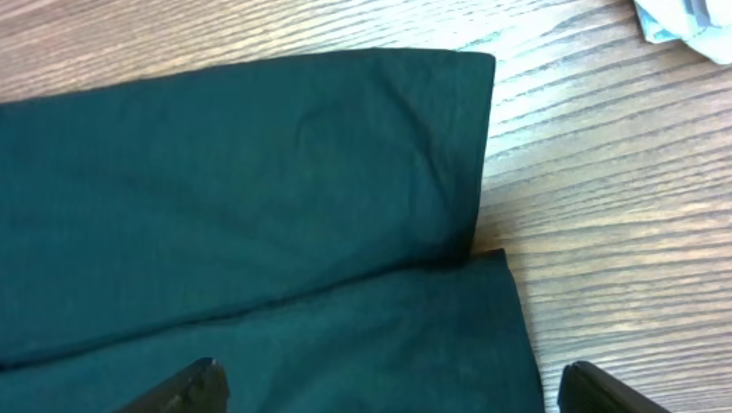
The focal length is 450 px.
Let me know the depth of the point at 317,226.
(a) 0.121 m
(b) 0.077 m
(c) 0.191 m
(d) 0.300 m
(d) 0.300 m
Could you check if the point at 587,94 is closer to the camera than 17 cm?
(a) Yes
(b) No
(b) No
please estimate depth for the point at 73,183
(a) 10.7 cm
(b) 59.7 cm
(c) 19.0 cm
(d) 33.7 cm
(d) 33.7 cm
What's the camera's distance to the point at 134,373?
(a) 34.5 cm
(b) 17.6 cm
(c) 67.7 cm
(a) 34.5 cm
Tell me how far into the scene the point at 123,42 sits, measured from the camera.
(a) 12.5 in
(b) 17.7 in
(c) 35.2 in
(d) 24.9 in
(a) 12.5 in
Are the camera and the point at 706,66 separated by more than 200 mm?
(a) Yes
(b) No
(a) Yes
